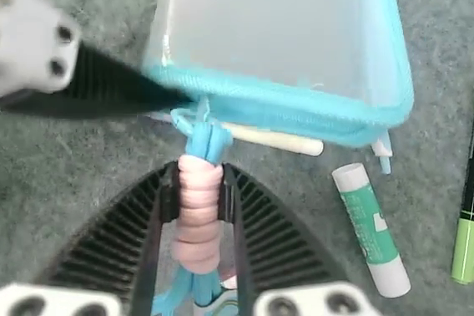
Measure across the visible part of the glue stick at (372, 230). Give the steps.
Actual span ≈ 2.0 cm
Endpoints: (356, 237), (387, 224)
Apparent span = √((387 − 356)² + (237 − 224)²) = 34 px
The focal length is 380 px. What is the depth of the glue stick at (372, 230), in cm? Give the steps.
Distance from the camera = focal length × actual span / apparent span = 380 × 2.0 / 34 = 22.4 cm
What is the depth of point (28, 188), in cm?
22.3
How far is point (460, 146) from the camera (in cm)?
25.8
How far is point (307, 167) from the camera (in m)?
0.24
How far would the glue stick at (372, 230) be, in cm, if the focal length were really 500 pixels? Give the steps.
Distance from the camera = focal length × actual span / apparent span = 500 × 2.0 / 34 = 29.4 cm
